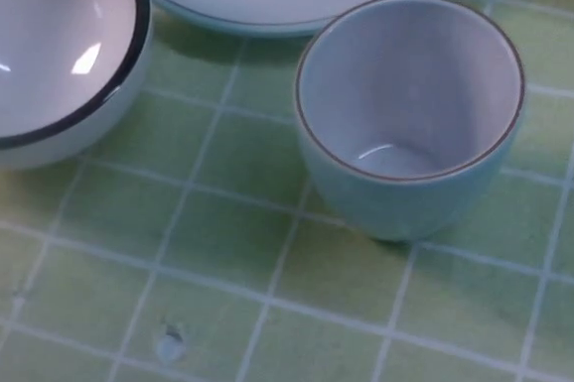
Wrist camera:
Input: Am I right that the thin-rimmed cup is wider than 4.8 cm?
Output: yes
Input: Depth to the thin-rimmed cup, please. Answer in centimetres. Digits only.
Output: 34.9
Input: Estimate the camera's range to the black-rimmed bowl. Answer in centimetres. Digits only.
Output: 38.4
